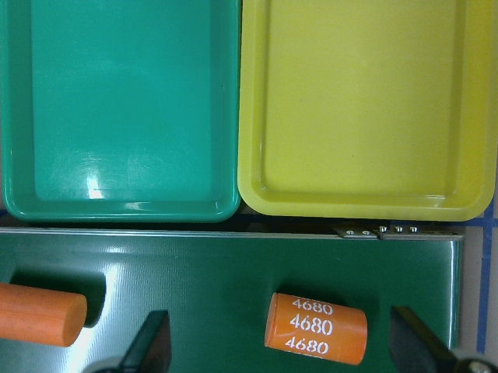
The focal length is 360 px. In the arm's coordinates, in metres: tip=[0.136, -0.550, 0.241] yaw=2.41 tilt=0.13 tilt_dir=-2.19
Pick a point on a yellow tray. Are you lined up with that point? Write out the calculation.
Yellow tray: pixel (369, 97)
Spot straight below the gripper: (267, 251)
Gap right in the picture ≈ 0.116 m
Gap up in the picture ≈ 0.155 m
Picture right, in the arm's axes = (cos(yaw), sin(yaw)) = (cos(2.41), sin(2.41)) = (-0.744, 0.668)
Picture up, in the arm's axes = (-sin(yaw), cos(yaw)) = (-0.668, -0.744)
Move = gap right × picture right + gap up × picture up = 0.116 × (-0.744, 0.668) + 0.155 × (-0.668, -0.744) = (-0.190, -0.038) m
Target = tip + move = (0.136, -0.550) + (-0.190, -0.038) = (-0.054, -0.588) m
Length of the move = √((-0.190)² + (-0.038)²) = 0.194 m
Lined up (within 0.02 m)? 0.194 ≥ 0.02, so no
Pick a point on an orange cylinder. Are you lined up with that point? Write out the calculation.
Orange cylinder: pixel (303, 325)
Spot straight below the gripper: (267, 251)
Gap right in the picture ≈ 0.029 m
Gap up in the picture ≈ -0.060 m
Picture right, in the arm's axes = (cos(yaw), sin(yaw)) = (cos(2.41), sin(2.41)) = (-0.744, 0.668)
Picture up, in the arm's axes = (-sin(yaw), cos(yaw)) = (-0.668, -0.744)
Move = gap right × picture right + gap up × picture up = 0.029 × (-0.744, 0.668) + (-0.060) × (-0.668, -0.744) = (0.019, 0.064) m
Target = tip + move = (0.136, -0.550) + (0.019, 0.064) = (0.155, -0.486) m
Length of the move = √(0.019² + 0.064²) = 0.067 m
Lined up (within 0.02 m)? 0.067 ≥ 0.02, so no
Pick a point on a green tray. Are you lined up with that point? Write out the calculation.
Green tray: pixel (120, 89)
Spot straight below the gripper: (267, 251)
Gap right in the picture ≈ -0.155 m
Gap up in the picture ≈ 0.173 m
Picture right, in the arm's axes = (cos(yaw), sin(yaw)) = (cos(2.41), sin(2.41)) = (-0.744, 0.668)
Picture up, in the arm's axes = (-sin(yaw), cos(yaw)) = (-0.668, -0.744)
Move = gap right × picture right + gap up × picture up = -0.155 × (-0.744, 0.668) + 0.173 × (-0.668, -0.744) = (0.000, -0.232) m
Target = tip + move = (0.136, -0.550) + (0.000, -0.232) = (0.136, -0.782) m
Length of the move = √(0.000² + (-0.232)²) = 0.232 m
Lined up (within 0.02 m)? 0.232 ≥ 0.02, so no
